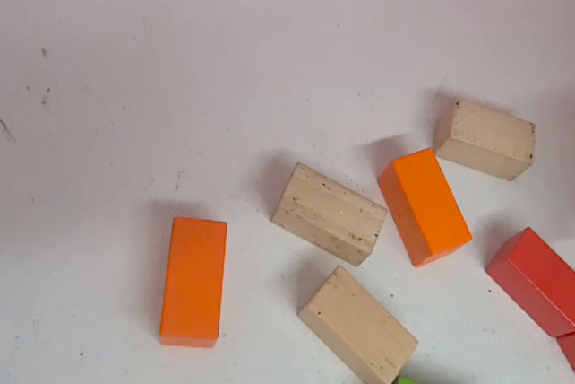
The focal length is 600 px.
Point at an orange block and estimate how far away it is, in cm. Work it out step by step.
Location: (413, 184)
Edge pixels: (400, 157), (445, 255)
Size in the image = sqrt((445 - 400)^2 + (255 - 157)^2) = 108 px
Actual size: about 6.2 cm
Distance = focal length * actual size / size in the image = 600 * 6.2 / 108 = 34.4 cm
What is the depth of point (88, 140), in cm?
35.7
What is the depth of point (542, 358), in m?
0.373
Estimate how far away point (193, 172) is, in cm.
36.4
